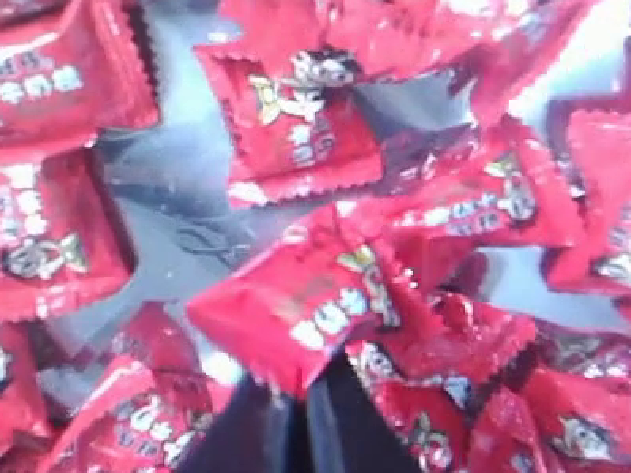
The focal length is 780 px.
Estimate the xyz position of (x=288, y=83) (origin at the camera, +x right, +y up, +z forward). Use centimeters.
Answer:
(-0.5, 2.7, 13.8)

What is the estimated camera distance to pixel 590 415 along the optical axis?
0.536 ft

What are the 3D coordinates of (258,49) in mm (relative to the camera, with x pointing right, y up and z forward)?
(-10, 33, 137)

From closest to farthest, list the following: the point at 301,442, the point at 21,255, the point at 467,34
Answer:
the point at 301,442 < the point at 467,34 < the point at 21,255

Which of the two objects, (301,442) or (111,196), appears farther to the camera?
(111,196)

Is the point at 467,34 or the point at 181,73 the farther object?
the point at 181,73

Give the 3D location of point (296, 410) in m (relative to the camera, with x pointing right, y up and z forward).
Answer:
(-0.002, -0.021, 0.097)

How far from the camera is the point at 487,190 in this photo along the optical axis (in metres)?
0.14

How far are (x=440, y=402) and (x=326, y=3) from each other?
0.299 feet

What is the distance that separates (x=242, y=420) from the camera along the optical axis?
93 mm

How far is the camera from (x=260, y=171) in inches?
5.90

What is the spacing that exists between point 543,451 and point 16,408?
0.355 feet

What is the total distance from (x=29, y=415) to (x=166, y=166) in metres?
0.06

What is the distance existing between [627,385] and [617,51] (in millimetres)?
68

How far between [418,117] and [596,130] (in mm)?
34

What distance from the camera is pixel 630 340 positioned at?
0.563ft

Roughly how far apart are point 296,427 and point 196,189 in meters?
0.08

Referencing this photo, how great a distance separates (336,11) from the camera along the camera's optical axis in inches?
4.88

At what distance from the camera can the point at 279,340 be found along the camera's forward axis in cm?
9.8

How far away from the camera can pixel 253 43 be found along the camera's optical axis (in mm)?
138

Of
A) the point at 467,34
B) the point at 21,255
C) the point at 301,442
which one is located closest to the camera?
the point at 301,442

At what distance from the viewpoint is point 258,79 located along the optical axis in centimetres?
14.0
